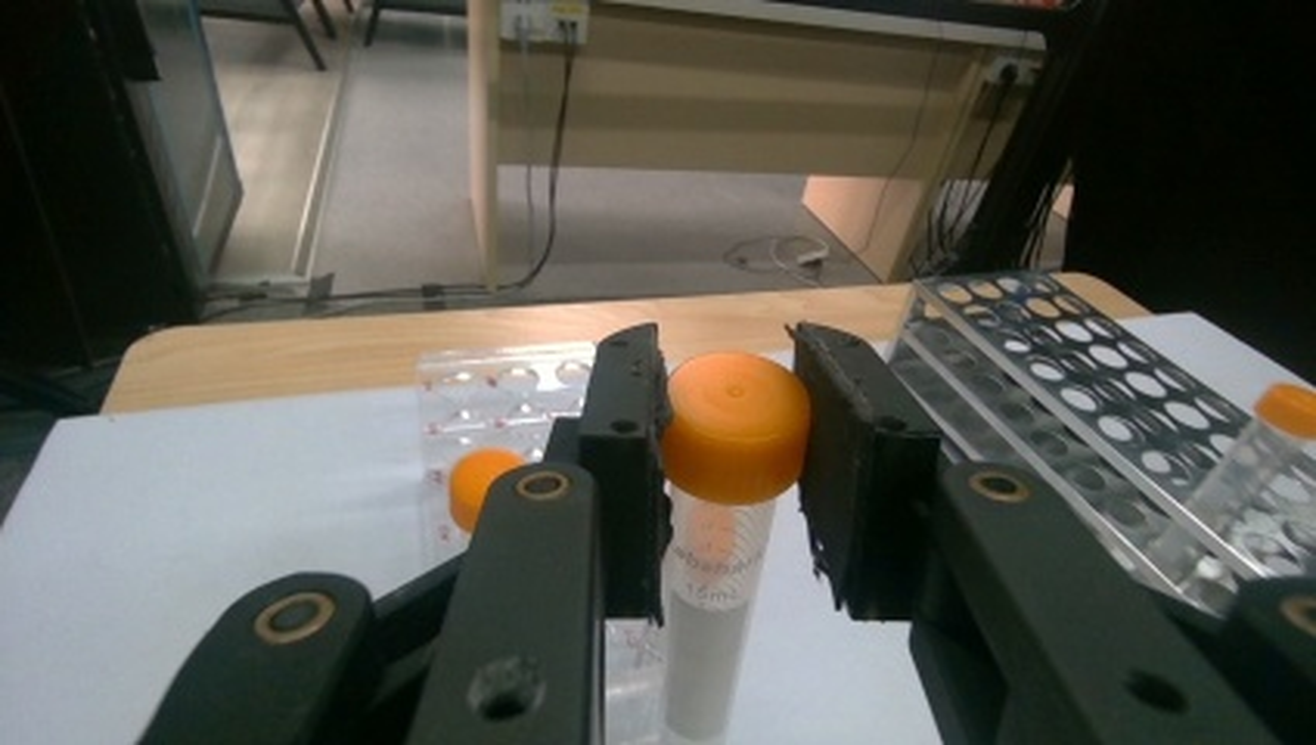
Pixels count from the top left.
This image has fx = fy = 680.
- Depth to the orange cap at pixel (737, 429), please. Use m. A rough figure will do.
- It's about 0.09 meters away.
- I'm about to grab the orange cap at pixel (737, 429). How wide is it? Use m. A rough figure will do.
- The orange cap at pixel (737, 429): about 0.02 meters.
